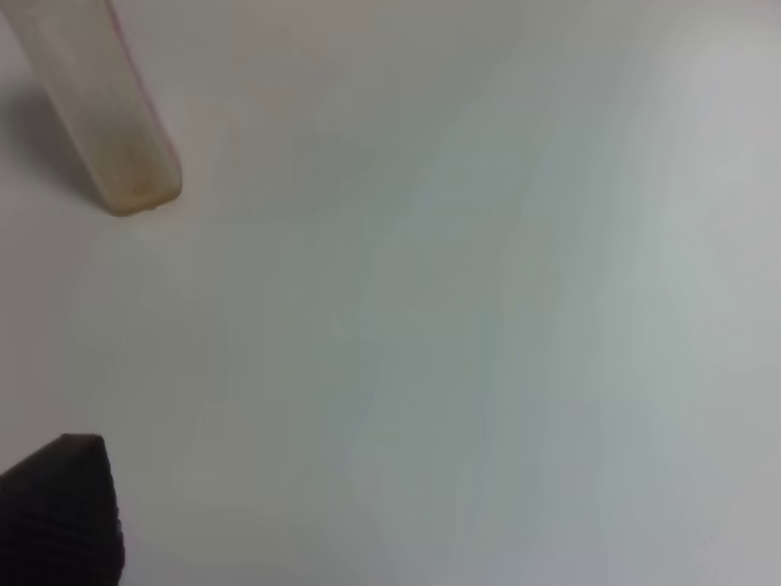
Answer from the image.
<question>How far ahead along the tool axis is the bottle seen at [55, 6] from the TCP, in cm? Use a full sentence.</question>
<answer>Depth-wise, along the approach, the bottle seen at [55, 6] lies in front of the fingers by 28.3 centimeters.</answer>
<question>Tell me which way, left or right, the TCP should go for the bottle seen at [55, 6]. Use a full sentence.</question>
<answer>The bottle seen at [55, 6] is positioned to the gripper's left.</answer>
